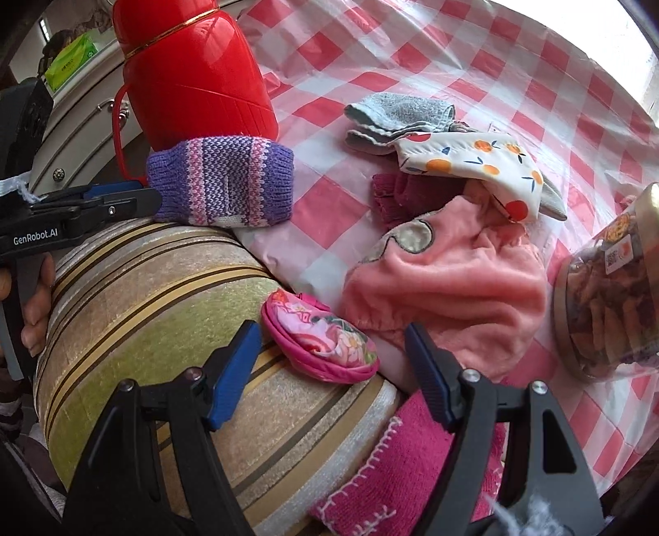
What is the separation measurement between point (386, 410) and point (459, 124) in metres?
0.239

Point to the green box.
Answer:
(72,62)

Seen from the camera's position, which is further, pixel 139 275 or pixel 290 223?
pixel 290 223

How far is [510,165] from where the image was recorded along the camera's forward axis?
0.147 m

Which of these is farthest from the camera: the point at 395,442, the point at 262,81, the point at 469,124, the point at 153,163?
the point at 469,124

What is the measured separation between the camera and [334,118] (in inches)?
10.62

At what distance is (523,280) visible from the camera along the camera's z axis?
0.123 m

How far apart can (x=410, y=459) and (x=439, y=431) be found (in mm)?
29

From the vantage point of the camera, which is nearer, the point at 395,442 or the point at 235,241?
the point at 395,442

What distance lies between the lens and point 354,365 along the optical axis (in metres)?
0.118

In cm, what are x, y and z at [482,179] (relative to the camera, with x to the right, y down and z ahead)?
(10.2, -5.3, 14.7)

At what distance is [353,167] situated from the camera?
0.758 feet

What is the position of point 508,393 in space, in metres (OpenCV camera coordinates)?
(0.062, 0.048, 0.064)

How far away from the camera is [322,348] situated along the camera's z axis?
11.5 cm

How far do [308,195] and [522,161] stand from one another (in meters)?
0.189

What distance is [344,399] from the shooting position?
0.122 metres

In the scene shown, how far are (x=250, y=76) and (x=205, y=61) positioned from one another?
51mm

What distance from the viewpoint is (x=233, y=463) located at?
7.7cm
